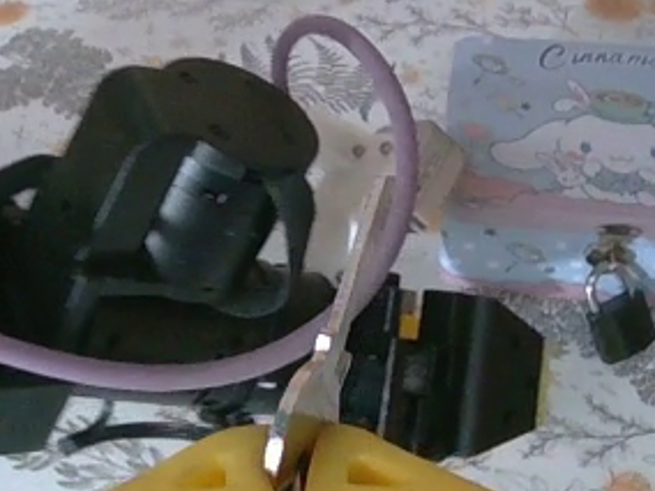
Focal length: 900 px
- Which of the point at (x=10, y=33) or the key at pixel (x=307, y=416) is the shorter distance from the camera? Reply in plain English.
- The key at pixel (x=307, y=416), I think.
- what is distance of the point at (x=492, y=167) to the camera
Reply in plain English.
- Estimated at 0.465 m.
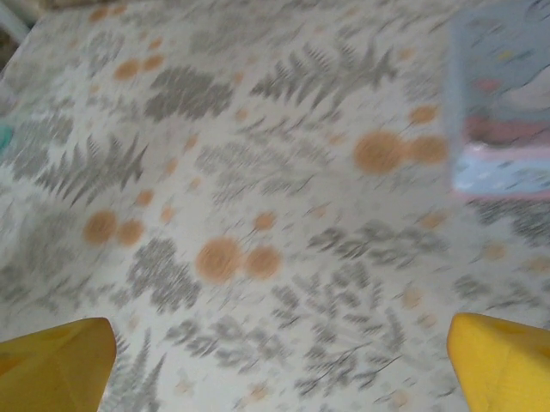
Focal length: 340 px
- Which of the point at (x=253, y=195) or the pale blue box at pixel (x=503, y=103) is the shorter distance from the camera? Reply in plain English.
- The pale blue box at pixel (x=503, y=103), I think.
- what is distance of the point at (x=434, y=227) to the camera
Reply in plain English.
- Estimated at 0.261 m.
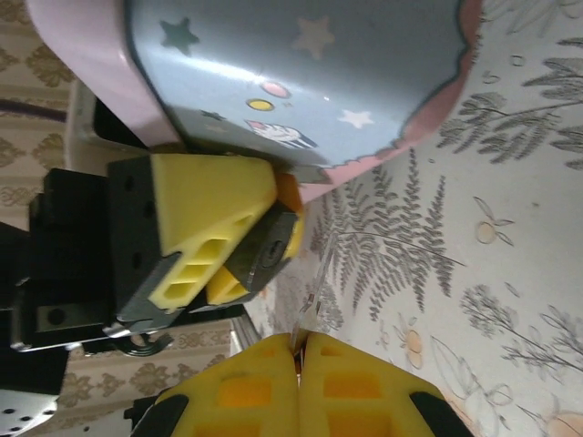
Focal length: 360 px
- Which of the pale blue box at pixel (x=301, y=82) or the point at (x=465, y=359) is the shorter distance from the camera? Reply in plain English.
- The pale blue box at pixel (x=301, y=82), I think.
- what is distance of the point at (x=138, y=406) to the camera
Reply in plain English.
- Estimated at 0.375 m.
